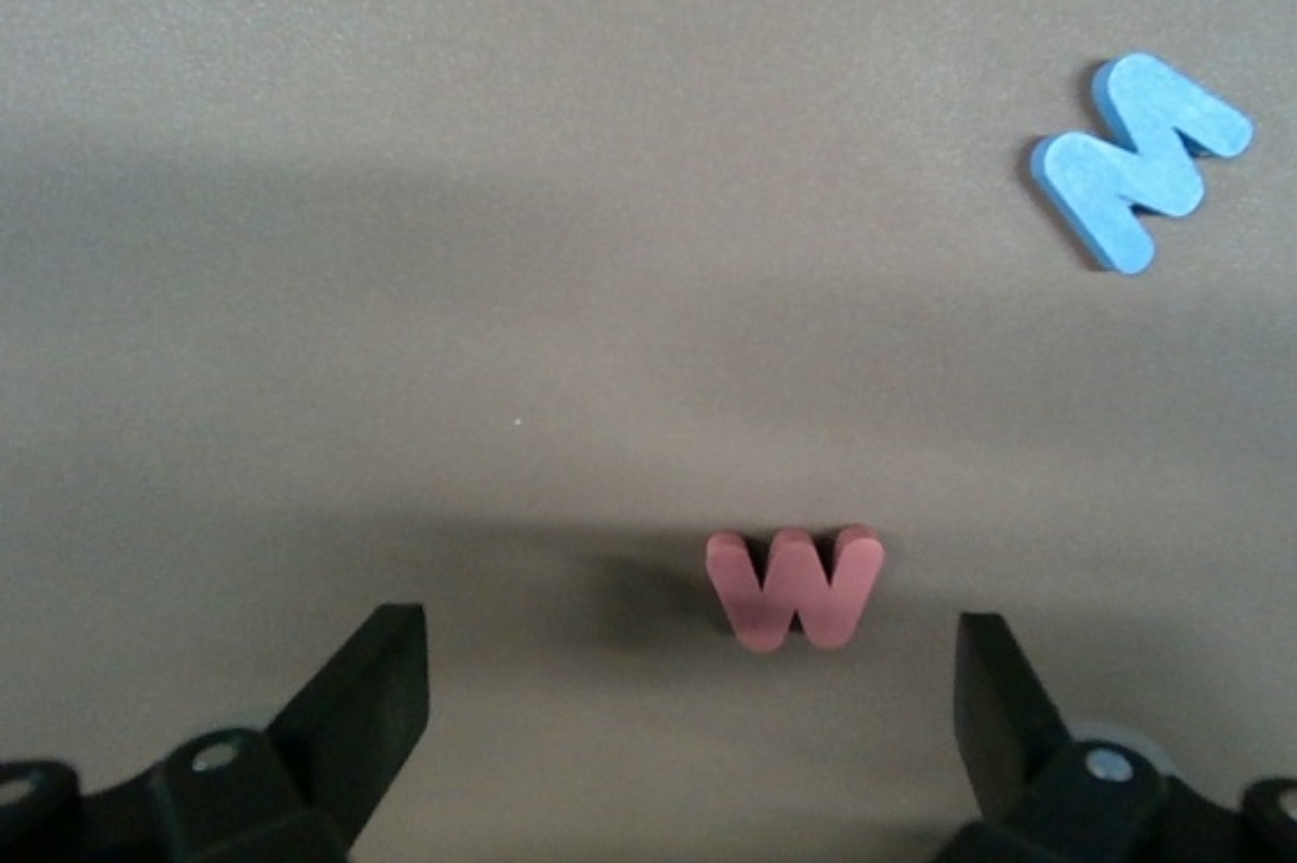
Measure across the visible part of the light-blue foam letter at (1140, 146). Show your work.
True size: about 3.5 cm
Edges: (1074, 226), (1193, 84)
Size in pixels = sqrt((1193 - 1074)^2 + (226 - 84)^2) = 185 px
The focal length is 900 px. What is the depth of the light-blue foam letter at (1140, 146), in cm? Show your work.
Depth = focal length * true size / size in pixels = 900 * 3.5 / 185 = 17.0 cm
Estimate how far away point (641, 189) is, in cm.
17.5
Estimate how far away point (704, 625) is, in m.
0.191
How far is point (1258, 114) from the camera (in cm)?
18.3
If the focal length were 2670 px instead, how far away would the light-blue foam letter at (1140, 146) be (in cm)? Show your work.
Depth = focal length * true size / size in pixels = 2670 * 3.5 / 185 = 50.5 cm
